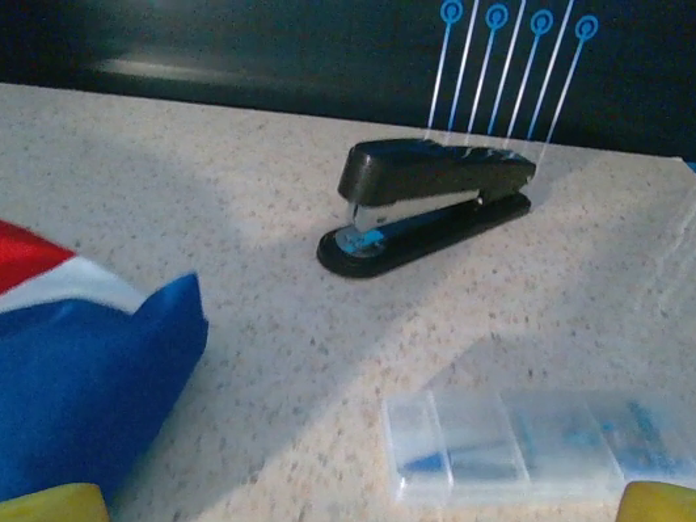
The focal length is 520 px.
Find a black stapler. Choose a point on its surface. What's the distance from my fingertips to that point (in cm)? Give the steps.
Where the fingertips would meet: pixel (360, 510), depth ~ 9.3 cm
Black stapler: pixel (420, 196), depth ~ 26.8 cm
Forward = object depth - fingertip depth = 26.8 - 9.3 = 17.5 cm
Right of the fingertips ~ 3.3 cm
Down from the fingertips ~ -9.9 cm
Total distance = sqrt(forward**2 + right**2 + down**2) = sqrt(17.5**2 + 3.3**2 + (-9.9)**2) = 20.4 cm
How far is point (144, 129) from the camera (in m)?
0.386
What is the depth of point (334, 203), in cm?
32.9
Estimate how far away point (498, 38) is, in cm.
41.8
